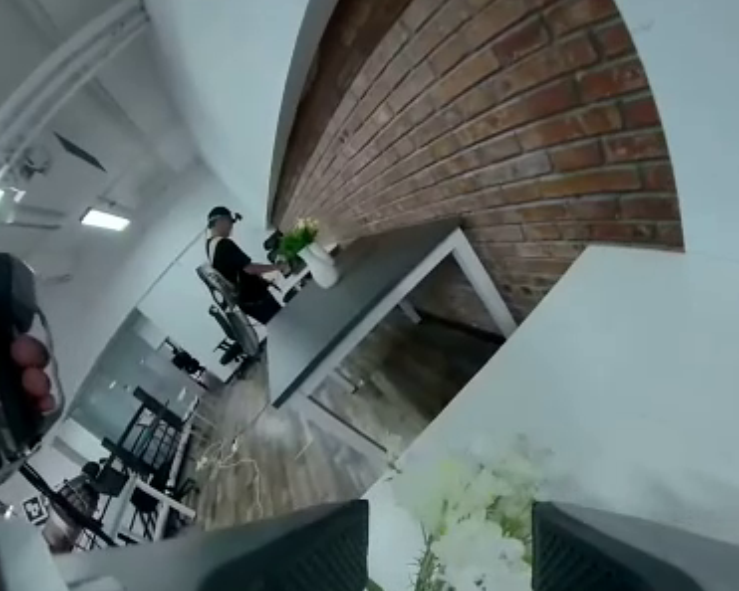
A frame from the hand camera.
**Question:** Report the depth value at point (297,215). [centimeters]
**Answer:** 310.2 centimeters

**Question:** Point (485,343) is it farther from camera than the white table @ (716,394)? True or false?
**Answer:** true

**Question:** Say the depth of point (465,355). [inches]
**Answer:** 65.0 inches

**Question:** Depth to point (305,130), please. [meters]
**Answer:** 1.453 meters

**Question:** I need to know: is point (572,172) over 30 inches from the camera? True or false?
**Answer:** false

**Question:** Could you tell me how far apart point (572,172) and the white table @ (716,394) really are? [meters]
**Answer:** 0.534 meters

